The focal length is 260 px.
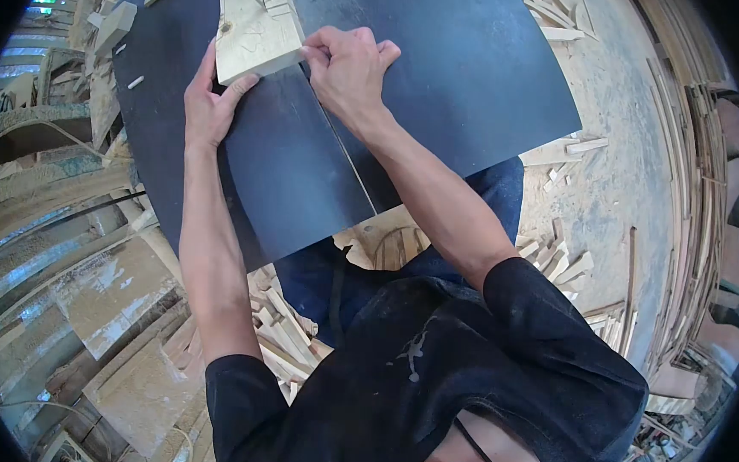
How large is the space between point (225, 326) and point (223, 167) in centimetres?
22.2

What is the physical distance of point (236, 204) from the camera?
0.339m

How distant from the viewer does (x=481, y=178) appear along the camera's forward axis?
1.659 feet

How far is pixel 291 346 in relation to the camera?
1.128m

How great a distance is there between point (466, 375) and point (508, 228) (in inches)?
15.37

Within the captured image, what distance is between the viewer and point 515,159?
1.627 ft

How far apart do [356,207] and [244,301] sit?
0.603ft

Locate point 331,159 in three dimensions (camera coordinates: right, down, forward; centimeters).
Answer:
(-4.8, -8.9, 31.9)

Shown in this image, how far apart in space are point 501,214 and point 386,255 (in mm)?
504

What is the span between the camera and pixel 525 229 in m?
1.061

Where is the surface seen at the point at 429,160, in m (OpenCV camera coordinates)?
(0.064, -0.076, 0.269)

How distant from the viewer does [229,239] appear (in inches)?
11.14

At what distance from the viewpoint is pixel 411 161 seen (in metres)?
0.260

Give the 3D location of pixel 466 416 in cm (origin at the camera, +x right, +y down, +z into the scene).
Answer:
(7.6, 14.2, 15.5)

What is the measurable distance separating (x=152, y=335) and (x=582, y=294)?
2345 mm

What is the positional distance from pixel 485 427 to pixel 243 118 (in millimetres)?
425

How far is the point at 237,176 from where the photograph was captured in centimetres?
32.9

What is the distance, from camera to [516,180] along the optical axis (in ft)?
1.579
